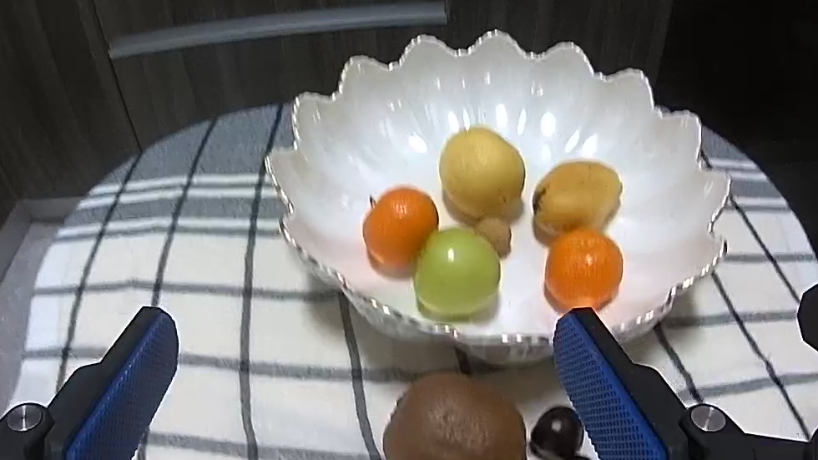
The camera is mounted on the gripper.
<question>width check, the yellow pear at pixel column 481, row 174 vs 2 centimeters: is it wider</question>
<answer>yep</answer>
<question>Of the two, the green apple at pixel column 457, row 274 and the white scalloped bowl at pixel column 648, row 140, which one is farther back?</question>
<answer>white scalloped bowl</answer>
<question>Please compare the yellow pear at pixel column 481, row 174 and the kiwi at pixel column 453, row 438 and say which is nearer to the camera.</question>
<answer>kiwi</answer>
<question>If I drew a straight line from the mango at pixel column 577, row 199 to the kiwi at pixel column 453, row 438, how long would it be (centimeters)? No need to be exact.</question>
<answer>17</answer>
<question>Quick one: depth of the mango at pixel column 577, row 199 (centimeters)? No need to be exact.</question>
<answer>29</answer>
